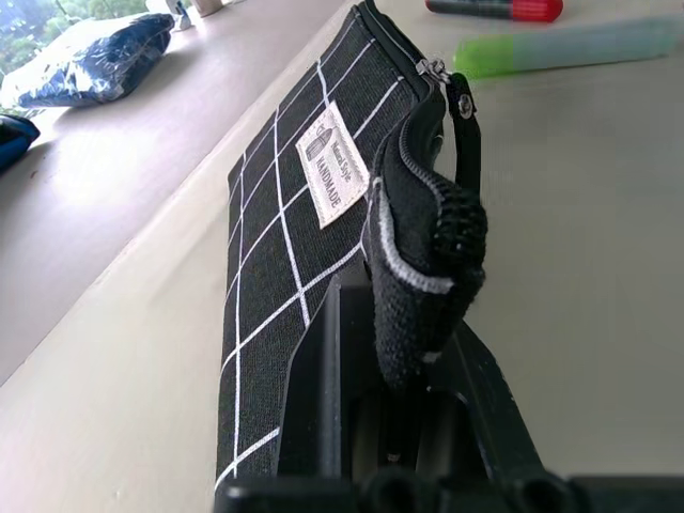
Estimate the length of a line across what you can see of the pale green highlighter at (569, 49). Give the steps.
Physical size: about 2.0 cm
Endpoints: (567, 28), (571, 67)
Size in the image = sqrt((571 - 567)^2 + (67 - 28)^2) = 39 px
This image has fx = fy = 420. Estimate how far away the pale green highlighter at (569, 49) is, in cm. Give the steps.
Depth = focal length * physical size / size in the image = 420 * 2.0 / 39 = 21.5 cm
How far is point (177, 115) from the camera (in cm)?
36.8
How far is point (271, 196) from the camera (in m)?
0.191
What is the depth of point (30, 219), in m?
0.315
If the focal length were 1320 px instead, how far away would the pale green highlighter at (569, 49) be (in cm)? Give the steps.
Depth = focal length * physical size / size in the image = 1320 * 2.0 / 39 = 67.7 cm
